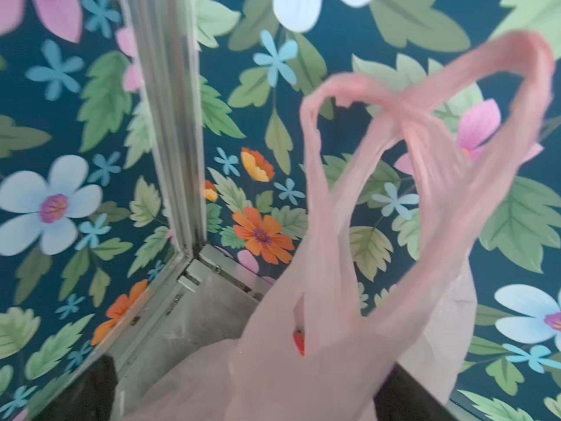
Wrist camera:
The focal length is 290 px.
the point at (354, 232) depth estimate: 11.3 in.
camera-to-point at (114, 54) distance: 8.4 in.
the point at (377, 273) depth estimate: 12.1 in.
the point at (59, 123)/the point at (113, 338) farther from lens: The point at (113, 338).
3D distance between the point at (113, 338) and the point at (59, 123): 11.4 in.
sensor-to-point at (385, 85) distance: 7.5 in.
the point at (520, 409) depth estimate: 13.1 in.
